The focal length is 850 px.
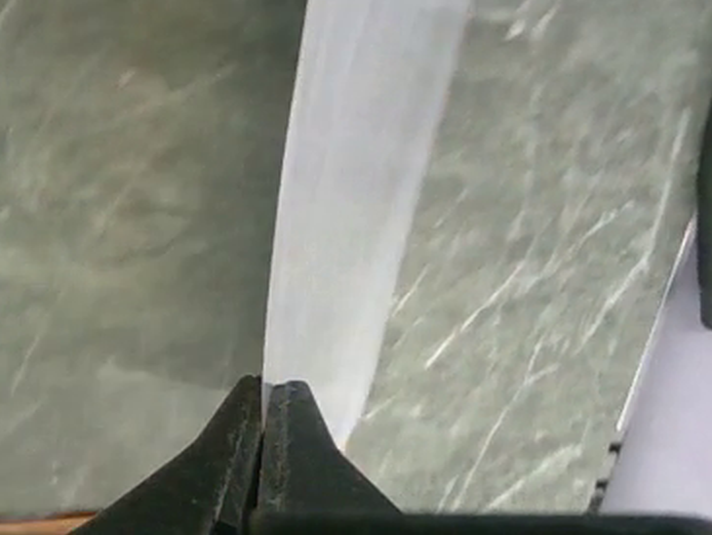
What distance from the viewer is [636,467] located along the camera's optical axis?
0.636 meters

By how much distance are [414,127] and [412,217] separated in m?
0.045

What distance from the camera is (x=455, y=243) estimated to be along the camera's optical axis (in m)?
0.445

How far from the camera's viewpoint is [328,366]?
16.53 inches

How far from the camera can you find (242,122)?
354 mm

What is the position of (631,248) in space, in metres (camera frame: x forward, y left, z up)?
(0.533, -0.169, 0.011)

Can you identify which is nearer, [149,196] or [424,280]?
[149,196]

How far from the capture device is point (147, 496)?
0.089m

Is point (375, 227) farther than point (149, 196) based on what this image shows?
Yes

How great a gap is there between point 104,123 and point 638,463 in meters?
0.483

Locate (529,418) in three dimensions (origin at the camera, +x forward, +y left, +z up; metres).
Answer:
(0.527, -0.106, -0.093)

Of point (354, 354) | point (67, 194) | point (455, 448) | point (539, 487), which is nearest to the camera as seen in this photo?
point (67, 194)

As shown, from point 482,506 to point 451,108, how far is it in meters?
0.254

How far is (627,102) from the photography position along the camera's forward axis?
0.489 metres

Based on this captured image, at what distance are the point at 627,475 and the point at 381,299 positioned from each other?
31.8 centimetres

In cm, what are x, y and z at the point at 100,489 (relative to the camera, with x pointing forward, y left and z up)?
(36.5, 11.3, -9.8)

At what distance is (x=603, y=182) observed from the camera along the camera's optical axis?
49.9 centimetres

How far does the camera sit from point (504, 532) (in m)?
0.034

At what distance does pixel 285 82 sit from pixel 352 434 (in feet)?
0.616

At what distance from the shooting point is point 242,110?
1.155ft

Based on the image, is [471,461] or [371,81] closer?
[371,81]

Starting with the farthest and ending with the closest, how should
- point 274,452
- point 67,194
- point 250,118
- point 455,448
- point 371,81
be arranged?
point 455,448 → point 371,81 → point 250,118 → point 67,194 → point 274,452

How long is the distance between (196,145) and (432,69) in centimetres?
12.5
